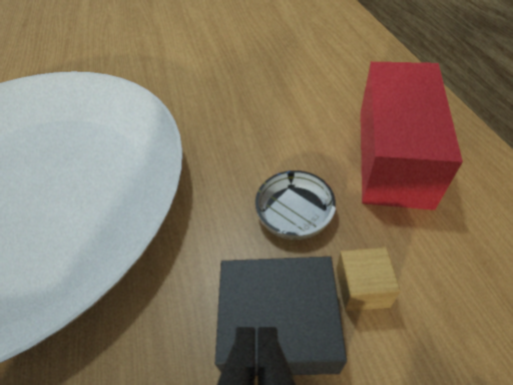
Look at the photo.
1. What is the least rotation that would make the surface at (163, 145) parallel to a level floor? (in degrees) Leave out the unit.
38
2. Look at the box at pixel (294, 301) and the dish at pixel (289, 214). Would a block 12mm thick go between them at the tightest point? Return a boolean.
True
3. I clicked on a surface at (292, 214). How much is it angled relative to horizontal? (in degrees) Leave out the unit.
0
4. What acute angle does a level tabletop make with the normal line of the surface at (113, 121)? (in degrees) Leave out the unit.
60
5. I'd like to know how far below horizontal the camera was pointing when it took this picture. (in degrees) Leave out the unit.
52
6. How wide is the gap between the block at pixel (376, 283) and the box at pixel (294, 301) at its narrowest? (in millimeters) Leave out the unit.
7
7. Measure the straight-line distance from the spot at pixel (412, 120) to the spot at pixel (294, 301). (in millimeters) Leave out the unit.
144
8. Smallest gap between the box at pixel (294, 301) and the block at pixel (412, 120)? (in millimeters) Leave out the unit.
66
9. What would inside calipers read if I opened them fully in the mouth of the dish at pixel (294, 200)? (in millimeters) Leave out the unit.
52
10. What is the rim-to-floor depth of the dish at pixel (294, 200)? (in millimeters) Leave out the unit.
12
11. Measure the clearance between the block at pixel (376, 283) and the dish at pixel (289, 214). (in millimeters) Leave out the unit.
24
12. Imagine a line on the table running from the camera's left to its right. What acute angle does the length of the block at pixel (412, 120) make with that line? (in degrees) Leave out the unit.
81
